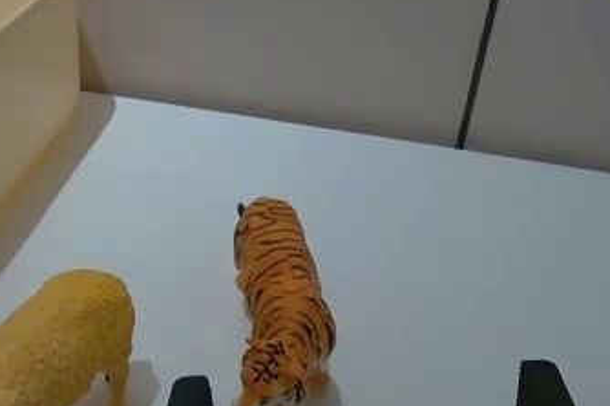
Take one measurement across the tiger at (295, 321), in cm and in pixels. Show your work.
Actual size ≈ 2.6 cm
Opposite edges: (249, 321), (333, 321)
Size in the image = 333 − 249 = 84 px
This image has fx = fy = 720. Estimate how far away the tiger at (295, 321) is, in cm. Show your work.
Depth = focal length × actual size / size in the image = 720 × 2.6 / 84 = 22.3 cm
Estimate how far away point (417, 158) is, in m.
0.381
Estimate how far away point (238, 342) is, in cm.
27.4
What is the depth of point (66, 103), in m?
0.347
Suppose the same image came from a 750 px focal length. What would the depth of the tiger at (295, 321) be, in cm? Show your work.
Depth = focal length × actual size / size in the image = 750 × 2.6 / 84 = 23.2 cm
